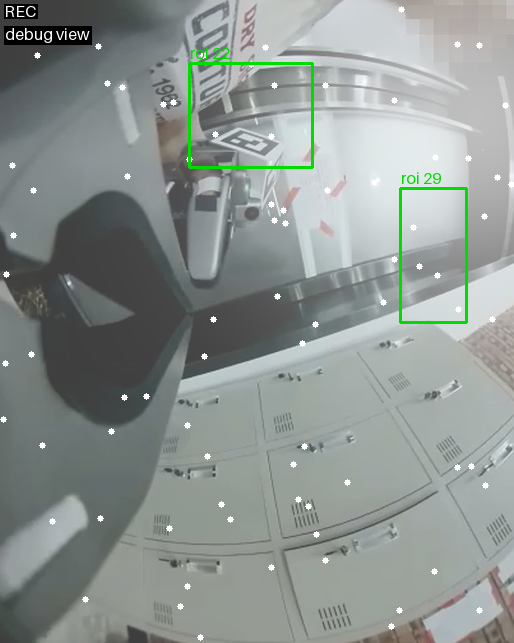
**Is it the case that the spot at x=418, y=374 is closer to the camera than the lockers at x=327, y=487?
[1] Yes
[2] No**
2

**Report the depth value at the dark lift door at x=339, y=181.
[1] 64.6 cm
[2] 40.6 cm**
1

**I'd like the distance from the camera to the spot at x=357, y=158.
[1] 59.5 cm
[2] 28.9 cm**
1

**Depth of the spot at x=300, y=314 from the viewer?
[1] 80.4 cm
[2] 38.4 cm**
1

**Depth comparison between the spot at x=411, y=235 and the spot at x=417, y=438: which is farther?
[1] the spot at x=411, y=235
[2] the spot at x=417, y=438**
1

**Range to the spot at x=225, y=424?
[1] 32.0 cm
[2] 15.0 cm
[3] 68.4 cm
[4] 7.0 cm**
3

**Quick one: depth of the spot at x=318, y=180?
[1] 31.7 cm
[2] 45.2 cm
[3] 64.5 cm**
3

